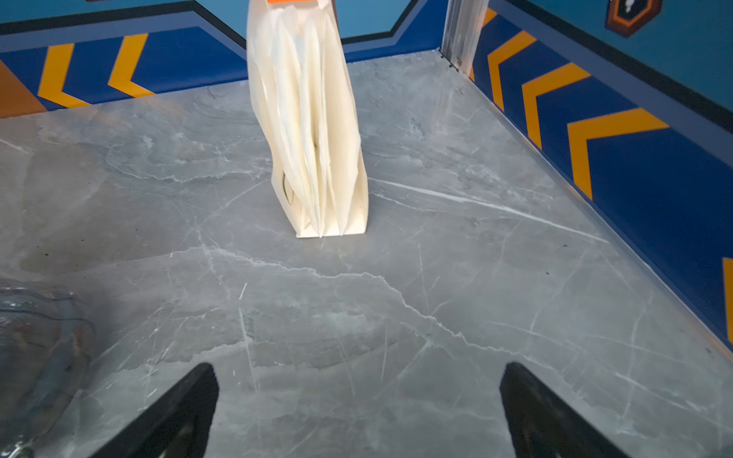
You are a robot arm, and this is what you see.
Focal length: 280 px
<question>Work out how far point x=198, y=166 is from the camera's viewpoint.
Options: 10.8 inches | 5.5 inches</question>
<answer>10.8 inches</answer>
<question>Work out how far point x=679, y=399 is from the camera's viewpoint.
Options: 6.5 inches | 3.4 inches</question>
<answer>6.5 inches</answer>
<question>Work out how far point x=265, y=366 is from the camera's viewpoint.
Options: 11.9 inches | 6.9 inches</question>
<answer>6.9 inches</answer>
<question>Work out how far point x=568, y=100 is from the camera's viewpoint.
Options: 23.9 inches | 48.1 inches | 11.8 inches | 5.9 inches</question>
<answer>11.8 inches</answer>
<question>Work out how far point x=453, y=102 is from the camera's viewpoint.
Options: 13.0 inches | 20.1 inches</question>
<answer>13.0 inches</answer>
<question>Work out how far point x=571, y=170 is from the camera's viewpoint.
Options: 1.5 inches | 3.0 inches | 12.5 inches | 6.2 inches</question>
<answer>12.5 inches</answer>
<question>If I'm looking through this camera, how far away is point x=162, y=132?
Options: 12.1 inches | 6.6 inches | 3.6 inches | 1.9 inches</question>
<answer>12.1 inches</answer>
